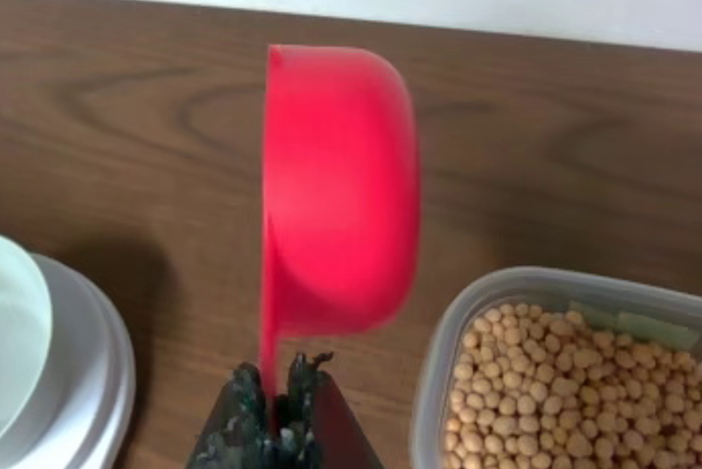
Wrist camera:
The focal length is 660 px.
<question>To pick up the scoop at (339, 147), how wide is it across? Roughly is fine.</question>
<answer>Approx. 2 centimetres</answer>
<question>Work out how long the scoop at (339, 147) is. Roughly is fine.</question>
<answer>Approx. 5 centimetres</answer>
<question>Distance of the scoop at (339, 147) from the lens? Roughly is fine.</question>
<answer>Approx. 10 centimetres</answer>
